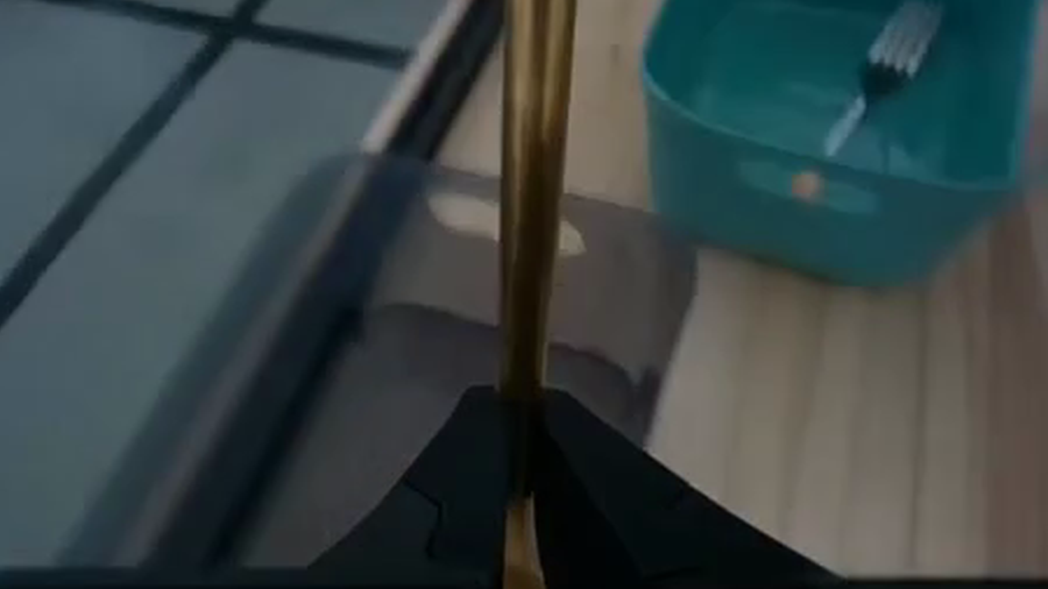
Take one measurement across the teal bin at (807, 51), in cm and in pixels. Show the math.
Physical span ≈ 15.1 cm
Edge pixels: (658, 20), (1027, 97)
Span in the image = √((1027 − 658)² + (97 − 20)²) = 377 px
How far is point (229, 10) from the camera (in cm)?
188.8
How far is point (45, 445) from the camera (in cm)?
122.2
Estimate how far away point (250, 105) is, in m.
1.67
